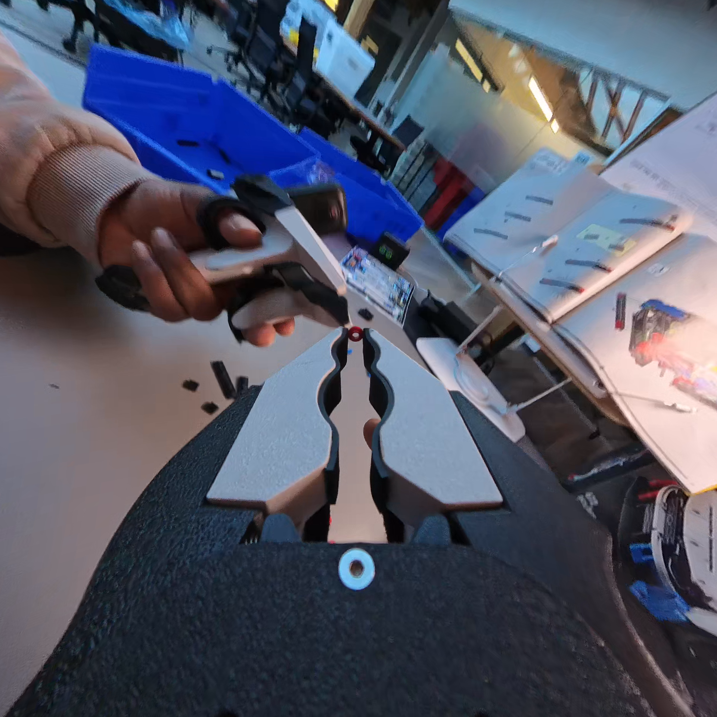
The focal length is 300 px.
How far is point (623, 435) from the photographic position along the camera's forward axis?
1570 millimetres

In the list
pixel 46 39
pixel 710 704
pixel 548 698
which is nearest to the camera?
pixel 548 698

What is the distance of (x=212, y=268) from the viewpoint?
0.158m

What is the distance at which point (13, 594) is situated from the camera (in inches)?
5.44

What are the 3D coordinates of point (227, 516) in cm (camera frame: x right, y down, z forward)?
(-2.6, 3.2, 6.1)

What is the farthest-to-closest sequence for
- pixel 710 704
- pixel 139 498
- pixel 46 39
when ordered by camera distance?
pixel 46 39
pixel 710 704
pixel 139 498

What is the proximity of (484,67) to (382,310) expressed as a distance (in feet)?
19.920

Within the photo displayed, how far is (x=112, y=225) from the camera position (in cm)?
19.8

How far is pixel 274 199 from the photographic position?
17.5 cm

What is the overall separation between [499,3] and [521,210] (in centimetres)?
579.1

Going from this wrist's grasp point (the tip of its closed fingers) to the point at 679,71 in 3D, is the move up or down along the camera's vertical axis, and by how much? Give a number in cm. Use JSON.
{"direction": "up", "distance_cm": 259.8}

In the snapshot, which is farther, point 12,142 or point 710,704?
point 710,704

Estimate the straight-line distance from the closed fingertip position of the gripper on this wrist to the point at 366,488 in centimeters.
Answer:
18.8

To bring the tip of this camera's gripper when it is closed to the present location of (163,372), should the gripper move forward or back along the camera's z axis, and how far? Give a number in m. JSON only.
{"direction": "forward", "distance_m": 0.091}

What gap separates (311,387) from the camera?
9.5 cm

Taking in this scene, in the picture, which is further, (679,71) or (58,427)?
(679,71)

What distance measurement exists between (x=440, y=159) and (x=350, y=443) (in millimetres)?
5830

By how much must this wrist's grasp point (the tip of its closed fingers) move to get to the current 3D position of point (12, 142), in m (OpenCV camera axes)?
(-0.209, -0.117, 0.030)

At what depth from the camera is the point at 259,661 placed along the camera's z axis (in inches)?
1.59

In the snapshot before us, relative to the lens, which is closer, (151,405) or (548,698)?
(548,698)

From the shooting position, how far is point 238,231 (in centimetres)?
16.5

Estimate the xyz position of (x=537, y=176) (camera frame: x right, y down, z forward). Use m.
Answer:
(0.277, -0.283, 0.466)

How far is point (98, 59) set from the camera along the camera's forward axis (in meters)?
0.325

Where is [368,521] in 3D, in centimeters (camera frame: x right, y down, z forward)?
(0.9, 14.1, 26.2)

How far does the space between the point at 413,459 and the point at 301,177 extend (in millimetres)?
601

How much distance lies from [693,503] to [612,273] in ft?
0.952

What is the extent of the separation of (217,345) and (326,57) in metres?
4.727
